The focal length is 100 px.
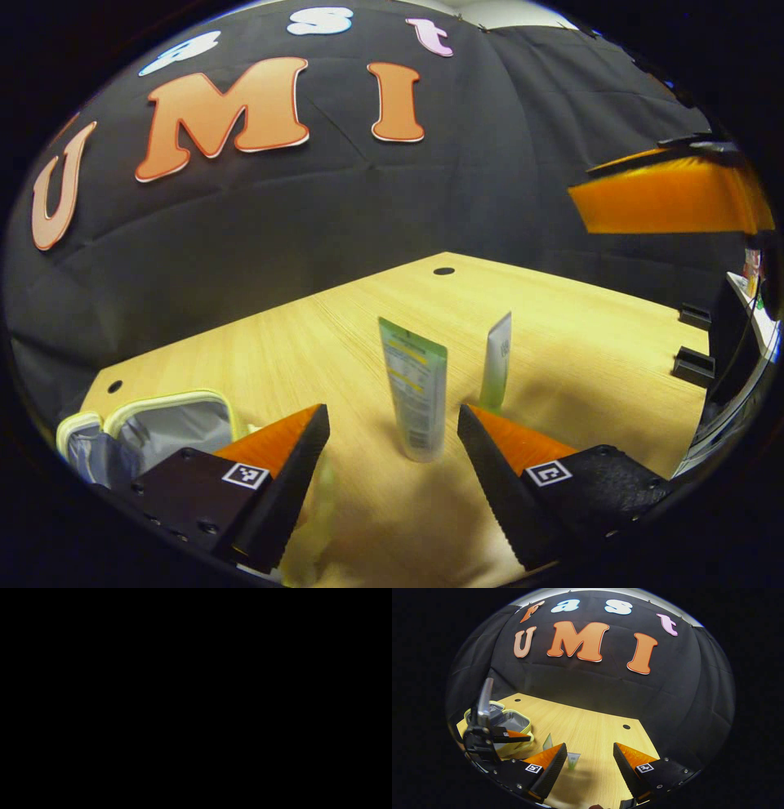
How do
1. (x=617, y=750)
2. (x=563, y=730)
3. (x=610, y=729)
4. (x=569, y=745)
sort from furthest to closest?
(x=610, y=729) > (x=563, y=730) > (x=569, y=745) > (x=617, y=750)

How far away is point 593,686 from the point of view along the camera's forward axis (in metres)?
0.60

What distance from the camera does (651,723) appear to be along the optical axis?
669 millimetres

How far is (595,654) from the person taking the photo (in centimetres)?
49.9

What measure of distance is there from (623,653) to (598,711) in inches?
18.32

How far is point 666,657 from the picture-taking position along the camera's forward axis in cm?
41.7

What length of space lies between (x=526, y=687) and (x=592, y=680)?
0.55 meters

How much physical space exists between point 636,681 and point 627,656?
0.18m

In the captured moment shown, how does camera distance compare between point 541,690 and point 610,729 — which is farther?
point 541,690

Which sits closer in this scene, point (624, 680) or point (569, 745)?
point (569, 745)

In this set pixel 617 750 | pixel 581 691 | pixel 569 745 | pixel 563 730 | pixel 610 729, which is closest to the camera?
pixel 617 750

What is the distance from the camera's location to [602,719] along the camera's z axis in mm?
614

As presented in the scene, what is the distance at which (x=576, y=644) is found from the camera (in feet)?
1.57

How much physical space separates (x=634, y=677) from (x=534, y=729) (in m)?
0.64

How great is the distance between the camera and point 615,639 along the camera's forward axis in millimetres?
435

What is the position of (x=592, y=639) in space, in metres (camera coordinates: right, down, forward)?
(0.018, -0.401, 0.453)

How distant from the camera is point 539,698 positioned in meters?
0.72

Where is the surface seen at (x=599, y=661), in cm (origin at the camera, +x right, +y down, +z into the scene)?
(5.3, -25.9, 52.0)

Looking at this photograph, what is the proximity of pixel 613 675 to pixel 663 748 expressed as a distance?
887 mm

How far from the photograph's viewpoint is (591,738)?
0.44 metres

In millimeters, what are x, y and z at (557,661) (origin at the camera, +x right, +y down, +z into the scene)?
(-205, -288, 552)

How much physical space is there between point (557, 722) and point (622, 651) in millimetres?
581
